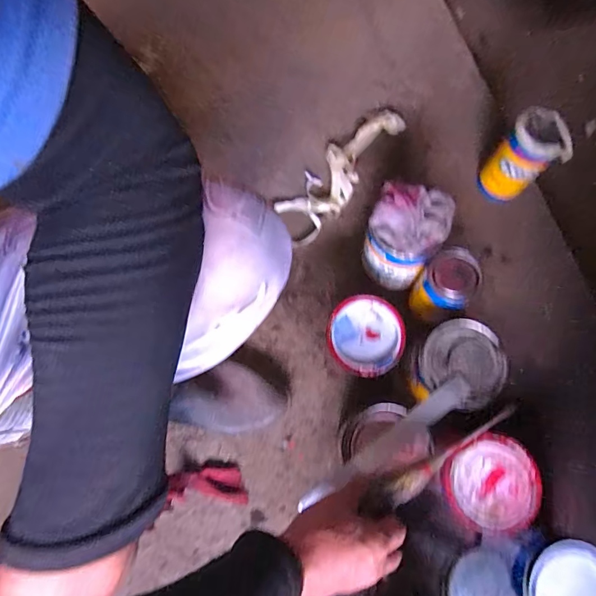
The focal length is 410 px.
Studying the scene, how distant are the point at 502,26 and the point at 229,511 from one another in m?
1.108

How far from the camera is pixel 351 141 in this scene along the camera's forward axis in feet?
2.422

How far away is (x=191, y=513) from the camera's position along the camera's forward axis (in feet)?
1.948

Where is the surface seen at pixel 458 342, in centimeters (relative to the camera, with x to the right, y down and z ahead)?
(19.7, 5.4, 51.1)

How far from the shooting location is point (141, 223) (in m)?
0.237

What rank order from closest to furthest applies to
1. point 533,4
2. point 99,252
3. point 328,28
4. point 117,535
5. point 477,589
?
point 117,535
point 99,252
point 477,589
point 328,28
point 533,4

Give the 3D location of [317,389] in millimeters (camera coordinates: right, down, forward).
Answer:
(30, 139, 632)

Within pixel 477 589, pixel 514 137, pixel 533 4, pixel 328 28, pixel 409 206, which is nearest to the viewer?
pixel 477 589

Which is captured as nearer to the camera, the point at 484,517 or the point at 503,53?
the point at 484,517

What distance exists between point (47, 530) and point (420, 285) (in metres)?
0.513

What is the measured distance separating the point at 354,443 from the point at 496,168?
46.9cm

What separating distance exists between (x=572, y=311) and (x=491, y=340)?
0.676ft

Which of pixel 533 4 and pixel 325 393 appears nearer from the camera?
pixel 325 393

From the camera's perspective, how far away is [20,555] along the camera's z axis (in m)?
0.192

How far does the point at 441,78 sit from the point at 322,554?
81.2 centimetres

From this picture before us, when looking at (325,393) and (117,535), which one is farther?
(325,393)

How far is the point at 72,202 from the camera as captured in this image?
0.732 feet

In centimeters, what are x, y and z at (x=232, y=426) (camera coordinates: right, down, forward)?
(-9.3, 18.3, 59.0)

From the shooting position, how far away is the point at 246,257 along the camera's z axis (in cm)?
26.7

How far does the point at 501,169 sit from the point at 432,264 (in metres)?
0.226

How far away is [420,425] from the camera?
19.13 inches

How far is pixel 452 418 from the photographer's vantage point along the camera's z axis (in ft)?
1.621

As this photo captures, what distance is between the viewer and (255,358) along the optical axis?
639 millimetres
